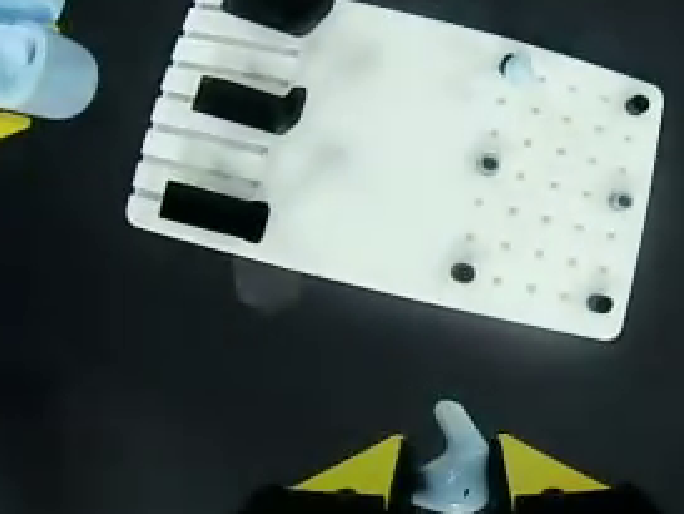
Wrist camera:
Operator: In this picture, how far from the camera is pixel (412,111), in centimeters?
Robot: 28.3 centimeters.
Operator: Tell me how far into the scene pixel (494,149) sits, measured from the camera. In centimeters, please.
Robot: 27.9 centimeters.
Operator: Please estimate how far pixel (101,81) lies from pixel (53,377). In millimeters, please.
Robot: 191 millimeters.
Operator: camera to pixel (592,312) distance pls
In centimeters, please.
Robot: 27.2 centimeters.
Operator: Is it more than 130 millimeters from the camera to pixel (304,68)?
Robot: Yes.
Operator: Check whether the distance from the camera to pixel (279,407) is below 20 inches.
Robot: Yes.
